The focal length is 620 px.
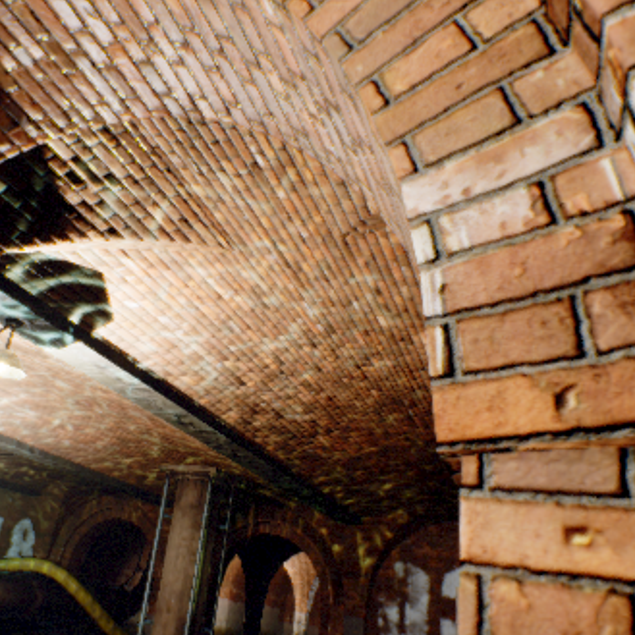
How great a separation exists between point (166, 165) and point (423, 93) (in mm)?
3115

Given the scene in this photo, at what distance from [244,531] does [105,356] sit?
11855mm

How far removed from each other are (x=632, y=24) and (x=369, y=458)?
9.78 metres

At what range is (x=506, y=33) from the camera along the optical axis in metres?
1.08

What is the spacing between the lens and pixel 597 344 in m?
0.81

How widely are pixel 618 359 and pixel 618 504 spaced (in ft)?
0.56

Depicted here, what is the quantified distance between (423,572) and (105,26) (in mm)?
14791

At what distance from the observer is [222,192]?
419 cm

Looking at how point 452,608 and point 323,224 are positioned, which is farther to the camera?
point 452,608

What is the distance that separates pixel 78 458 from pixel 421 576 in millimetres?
8463

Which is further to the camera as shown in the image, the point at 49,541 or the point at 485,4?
the point at 49,541

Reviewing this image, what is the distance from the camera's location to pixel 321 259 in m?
4.87

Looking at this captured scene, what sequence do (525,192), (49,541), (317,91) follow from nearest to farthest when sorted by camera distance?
(525,192), (317,91), (49,541)

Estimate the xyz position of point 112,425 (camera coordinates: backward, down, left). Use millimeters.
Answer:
(-10391, 1931, 3643)

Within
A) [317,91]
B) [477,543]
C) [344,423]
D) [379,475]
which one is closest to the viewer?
[477,543]

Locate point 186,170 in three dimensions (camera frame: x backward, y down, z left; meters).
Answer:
(-4.01, -0.93, 0.87)

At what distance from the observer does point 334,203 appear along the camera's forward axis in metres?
4.16

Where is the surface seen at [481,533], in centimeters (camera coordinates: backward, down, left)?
(-79, 27, -20)

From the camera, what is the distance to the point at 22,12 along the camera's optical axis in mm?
2079

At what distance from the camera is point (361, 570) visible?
580 inches

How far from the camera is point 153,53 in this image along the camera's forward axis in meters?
2.11

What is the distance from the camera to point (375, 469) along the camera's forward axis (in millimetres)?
10896

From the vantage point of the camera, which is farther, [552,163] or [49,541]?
[49,541]
